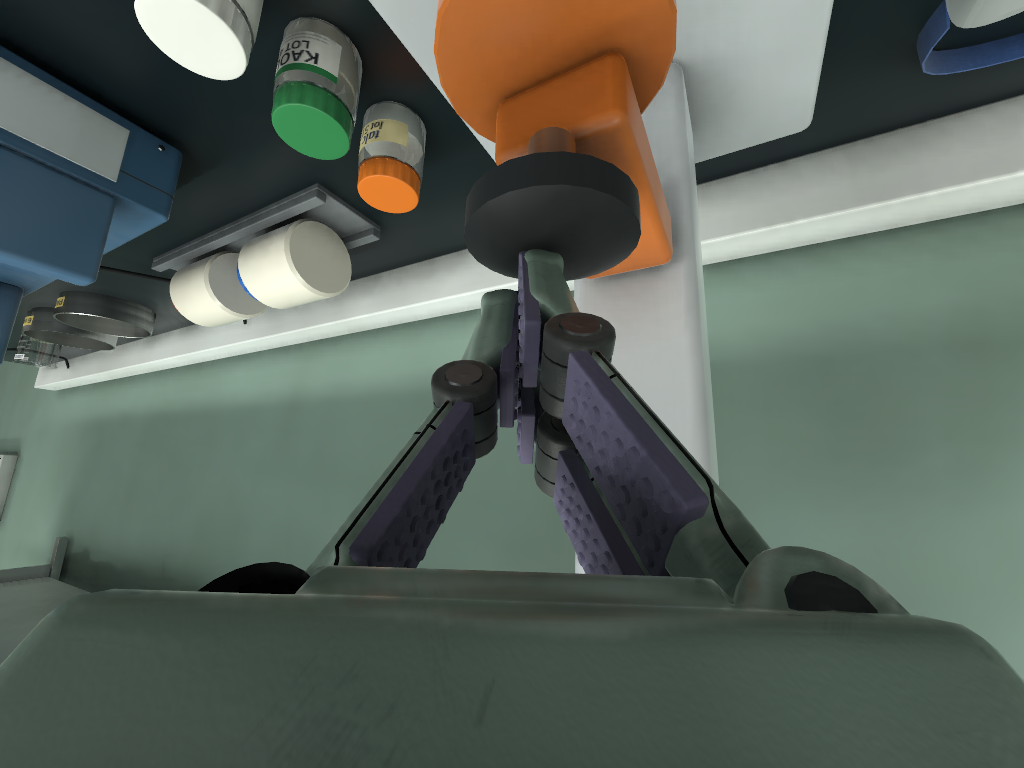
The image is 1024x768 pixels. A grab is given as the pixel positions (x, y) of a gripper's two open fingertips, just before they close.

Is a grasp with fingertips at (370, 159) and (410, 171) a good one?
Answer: No

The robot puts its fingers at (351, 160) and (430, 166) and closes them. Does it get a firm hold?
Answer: Yes

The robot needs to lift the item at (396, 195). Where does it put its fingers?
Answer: [[347, 154], [431, 175]]

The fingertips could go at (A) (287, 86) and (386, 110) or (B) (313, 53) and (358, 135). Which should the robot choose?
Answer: B

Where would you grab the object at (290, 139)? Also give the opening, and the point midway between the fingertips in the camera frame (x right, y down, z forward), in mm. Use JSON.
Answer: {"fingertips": [[259, 74], [369, 121]], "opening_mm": 78, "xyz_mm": [-150, -219, 325]}

